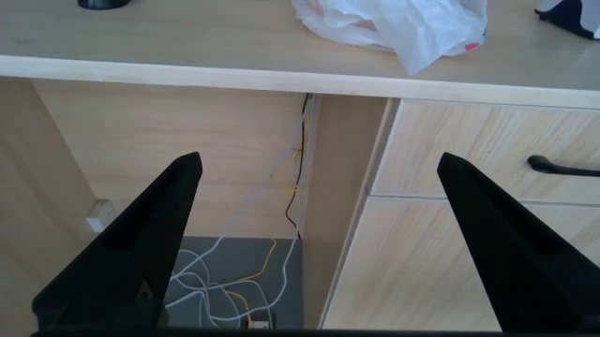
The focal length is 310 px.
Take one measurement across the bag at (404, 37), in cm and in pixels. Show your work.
True size ≈ 14.9 cm
Endpoints: (324, 37), (484, 37)
Apparent size = 484 - 324 = 160 px
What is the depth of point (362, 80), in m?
0.261
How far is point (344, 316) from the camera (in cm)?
62.4
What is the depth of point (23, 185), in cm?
77.9
